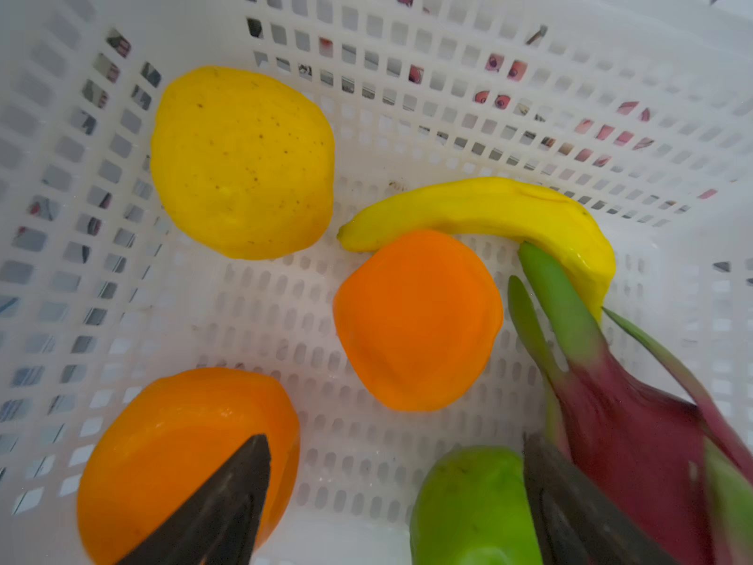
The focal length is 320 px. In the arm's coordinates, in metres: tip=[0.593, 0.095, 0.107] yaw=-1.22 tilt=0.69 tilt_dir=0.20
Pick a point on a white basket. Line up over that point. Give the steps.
White basket: pixel (96, 304)
Spot straight below the gripper: (379, 408)
Error right in the picture ≈ -0.116 m
Error up in the picture ≈ 0.044 m
Picture right, in the arm's axes = (cos(yaw), sin(yaw)) = (cos(-1.22), sin(-1.22)) = (0.344, -0.939)
Picture up, in the arm's axes = (-sin(yaw), cos(yaw)) = (0.939, 0.344)
Move = error right × picture right + error up × picture up = -0.116 × (0.344, -0.939) + 0.044 × (0.939, 0.344) = (0.001, 0.124) m
Goal = tip + move = (0.593, 0.095) + (0.001, 0.124) = (0.594, 0.219) m
Length of the move = √(0.001² + 0.124²) = 0.124 m
Already lined up (within 0.02 m)? 0.124 ≥ 0.02, so no
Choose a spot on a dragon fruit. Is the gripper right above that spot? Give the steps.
Dragon fruit: pixel (660, 452)
Spot straight below the gripper: (379, 408)
Error right in the picture ≈ 0.096 m
Error up in the picture ≈ -0.005 m
Picture right, in the arm's axes = (cos(yaw), sin(yaw)) = (cos(-1.22), sin(-1.22)) = (0.344, -0.939)
Picture up, in the arm's axes = (-sin(yaw), cos(yaw)) = (0.939, 0.344)
Move = error right × picture right + error up × picture up = 0.096 × (0.344, -0.939) + (-0.005) × (0.939, 0.344) = (0.028, -0.092) m
Goal = tip + move = (0.593, 0.095) + (0.028, -0.092) = (0.621, 0.003) m
Length of the move = √(0.028² + (-0.092)²) = 0.096 m
Lined up (within 0.02 m)? 0.096 ≥ 0.02, so no
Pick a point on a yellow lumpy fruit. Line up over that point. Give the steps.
Yellow lumpy fruit: pixel (243, 148)
Spot straight below the gripper: (379, 408)
Error right in the picture ≈ -0.056 m
Error up in the picture ≈ 0.095 m
Picture right, in the arm's axes = (cos(yaw), sin(yaw)) = (cos(-1.22), sin(-1.22)) = (0.344, -0.939)
Picture up, in the arm's axes = (-sin(yaw), cos(yaw)) = (0.939, 0.344)
Move = error right × picture right + error up × picture up = -0.056 × (0.344, -0.939) + 0.095 × (0.939, 0.344) = (0.070, 0.085) m
Goal = tip + move = (0.593, 0.095) + (0.070, 0.085) = (0.663, 0.180) m
Length of the move = √(0.070² + 0.085²) = 0.110 m
Already lined up (within 0.02 m)? 0.110 ≥ 0.02, so no
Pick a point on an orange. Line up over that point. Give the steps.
Orange: pixel (419, 304)
Spot straight below the gripper: (379, 408)
Error right in the picture ≈ 0.012 m
Error up in the picture ≈ 0.046 m
Picture right, in the arm's axes = (cos(yaw), sin(yaw)) = (cos(-1.22), sin(-1.22)) = (0.344, -0.939)
Picture up, in the arm's axes = (-sin(yaw), cos(yaw)) = (0.939, 0.344)
Move = error right × picture right + error up × picture up = 0.012 × (0.344, -0.939) + 0.046 × (0.939, 0.344) = (0.047, 0.005) m
Goal = tip + move = (0.593, 0.095) + (0.047, 0.005) = (0.640, 0.100) m
Length of the move = √(0.047² + 0.005²) = 0.047 m
Already lined up (within 0.02 m)? 0.047 ≥ 0.02, so no
